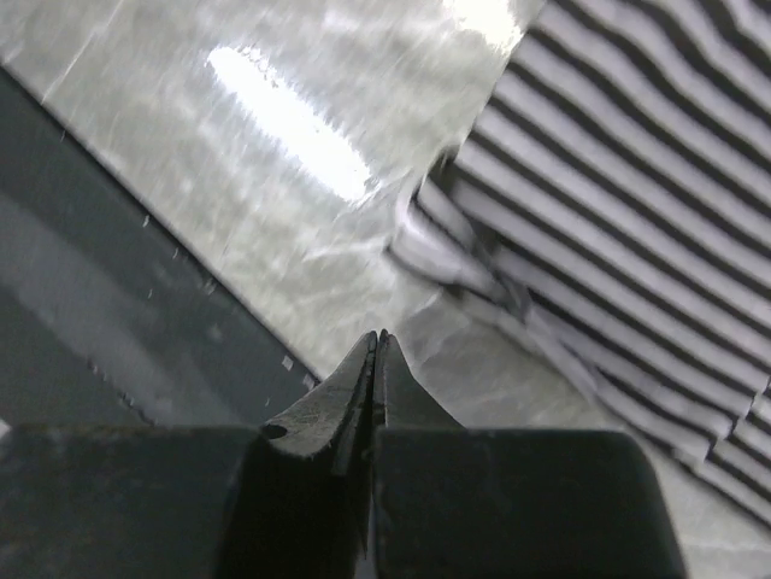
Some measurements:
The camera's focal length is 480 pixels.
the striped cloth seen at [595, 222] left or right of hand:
right
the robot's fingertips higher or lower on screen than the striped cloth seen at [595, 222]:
lower
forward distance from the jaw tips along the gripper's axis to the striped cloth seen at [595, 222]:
3 cm
